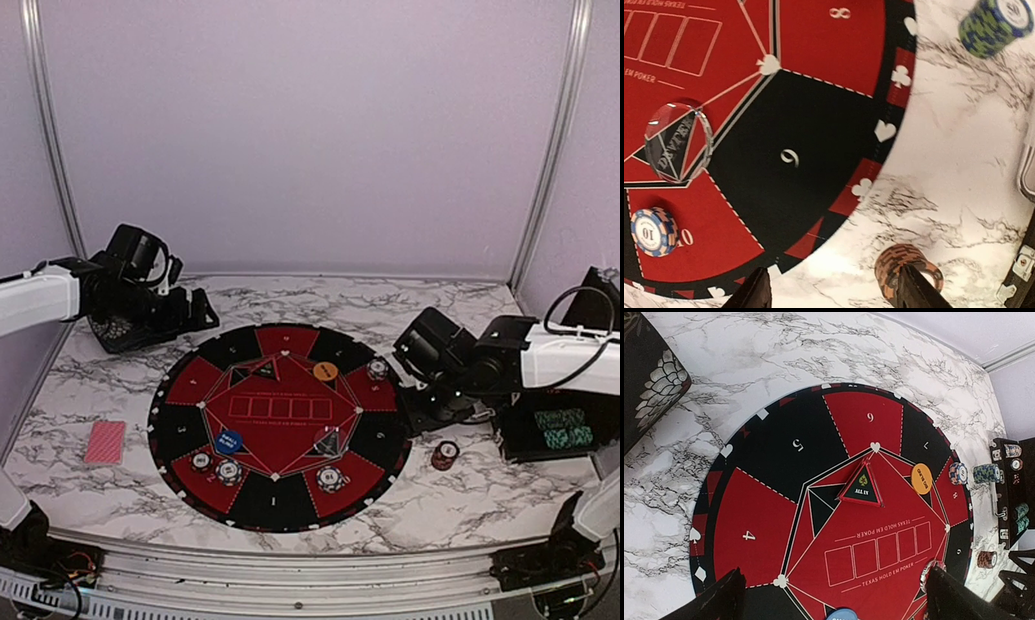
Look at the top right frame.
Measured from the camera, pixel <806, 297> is 18cm away.
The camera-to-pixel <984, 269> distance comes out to 18cm.
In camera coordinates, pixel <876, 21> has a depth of 17cm.
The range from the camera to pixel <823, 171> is 17cm.
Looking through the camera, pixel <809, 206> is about 18cm away.
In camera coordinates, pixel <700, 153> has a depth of 17cm.
